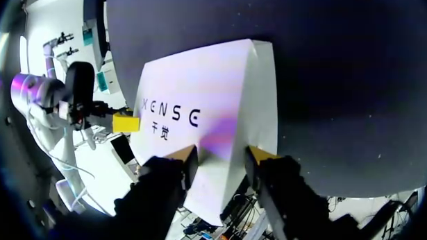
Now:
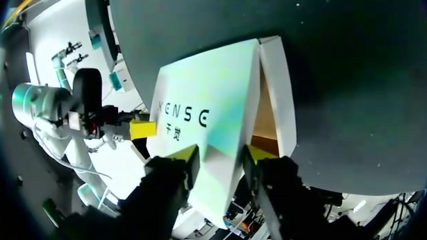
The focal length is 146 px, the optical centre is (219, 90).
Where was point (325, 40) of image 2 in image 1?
[310, 16]
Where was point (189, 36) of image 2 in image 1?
[176, 22]
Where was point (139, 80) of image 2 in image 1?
[125, 78]
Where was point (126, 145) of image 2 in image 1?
[106, 146]
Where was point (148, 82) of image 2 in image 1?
[133, 79]
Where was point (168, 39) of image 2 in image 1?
[156, 28]
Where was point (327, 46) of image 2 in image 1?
[311, 21]
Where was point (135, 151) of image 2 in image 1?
[115, 155]
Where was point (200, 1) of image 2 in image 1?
out of view
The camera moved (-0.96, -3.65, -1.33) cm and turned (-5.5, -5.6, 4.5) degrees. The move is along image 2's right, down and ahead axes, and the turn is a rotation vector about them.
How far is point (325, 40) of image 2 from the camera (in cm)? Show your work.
Match in image 1: (310, 16)
Lens distortion: too large to triangulate
Depth ~ 9.5 cm
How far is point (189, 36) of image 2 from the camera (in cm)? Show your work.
Match in image 1: (176, 22)
Lens distortion: too large to triangulate
Depth ~ 20.9 cm
